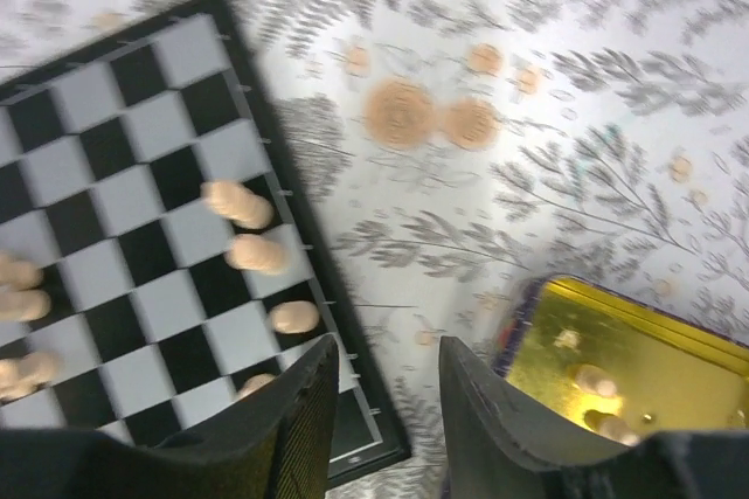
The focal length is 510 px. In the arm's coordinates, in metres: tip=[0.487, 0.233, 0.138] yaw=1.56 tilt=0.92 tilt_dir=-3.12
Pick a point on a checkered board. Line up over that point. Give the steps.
Checkered board: pixel (51, 172)
Spot straight below the gripper: (403, 329)
Error right in the image ≈ -0.196 m
Error up in the image ≈ 0.089 m
Image right, in the arm's axes = (cos(yaw), sin(yaw)) = (cos(1.56), sin(1.56)) = (0.011, 1.000)
Image up, in the arm's axes = (-sin(yaw), cos(yaw)) = (-1.000, 0.011)
Move = error right × image right + error up × image up = -0.196 × (0.011, 1.000) + 0.089 × (-1.000, 0.011) = (-0.091, -0.195) m
Target = tip + move = (0.487, 0.233) + (-0.091, -0.195) = (0.396, 0.038) m
Length of the move = √((-0.091)² + (-0.195)²) = 0.215 m
Lined up already (within 0.02 m)? 0.215 ≥ 0.02, so no
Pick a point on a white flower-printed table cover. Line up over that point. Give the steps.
White flower-printed table cover: pixel (630, 143)
Spot straight below the gripper: (403, 329)
Error right in the image ≈ 0.128 m
Error up in the image ≈ 0.104 m
Image right, in the arm's axes = (cos(yaw), sin(yaw)) = (cos(1.56), sin(1.56)) = (0.011, 1.000)
Image up, in the arm's axes = (-sin(yaw), cos(yaw)) = (-1.000, 0.011)
Move = error right × image right + error up × image up = 0.128 × (0.011, 1.000) + 0.104 × (-1.000, 0.011) = (-0.103, 0.129) m
Target = tip + move = (0.487, 0.233) + (-0.103, 0.129) = (0.384, 0.362) m
Length of the move = √((-0.103)² + 0.129²) = 0.165 m
Lined up already (within 0.02 m)? 0.165 ≥ 0.02, so no
